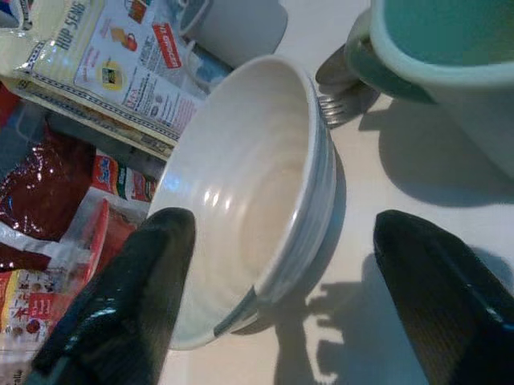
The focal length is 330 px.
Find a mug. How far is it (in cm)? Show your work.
Position in the image: (239, 31)
Edges: (180, 34), (283, 34)
Size in pixels = 283 - 180 = 103 px
True size ≈ 9.9 cm
Depth = focal length · true size / size in pixels = 330 · 9.9 / 103 = 31.7 cm
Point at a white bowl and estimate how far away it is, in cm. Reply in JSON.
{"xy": [250, 166], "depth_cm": 24.1}
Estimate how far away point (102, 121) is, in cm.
33.9
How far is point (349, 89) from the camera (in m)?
0.21
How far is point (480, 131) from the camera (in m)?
0.09
